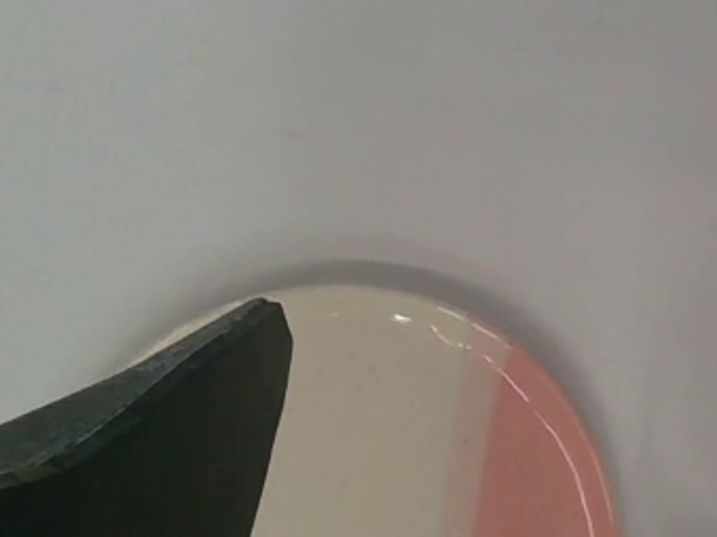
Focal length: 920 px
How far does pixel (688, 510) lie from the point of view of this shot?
~34.7 centimeters

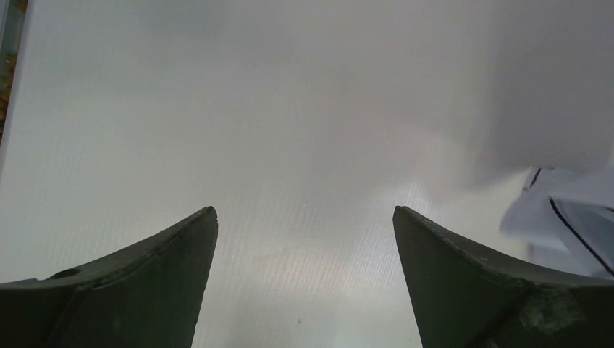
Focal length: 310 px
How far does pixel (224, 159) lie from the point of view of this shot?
~23.4 centimeters

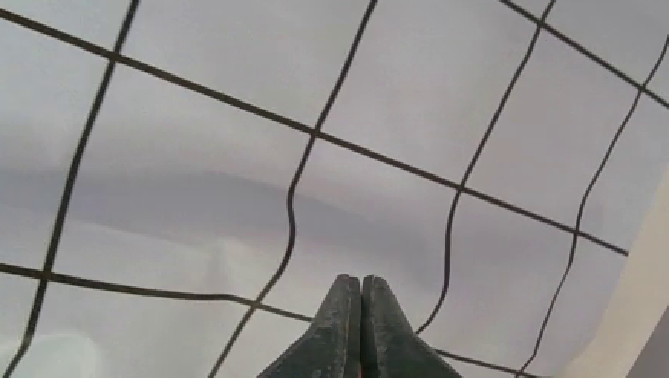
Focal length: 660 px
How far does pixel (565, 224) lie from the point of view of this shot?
~34.4 centimeters

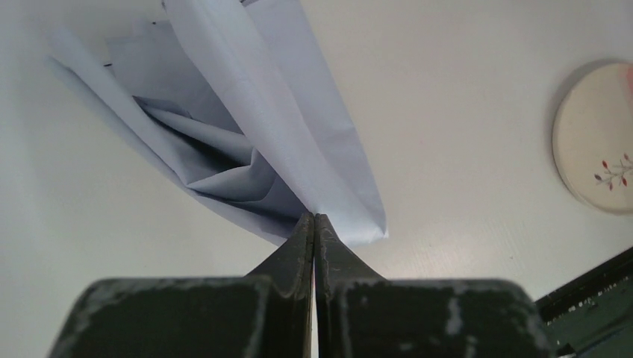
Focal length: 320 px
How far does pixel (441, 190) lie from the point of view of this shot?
~40.7 centimeters

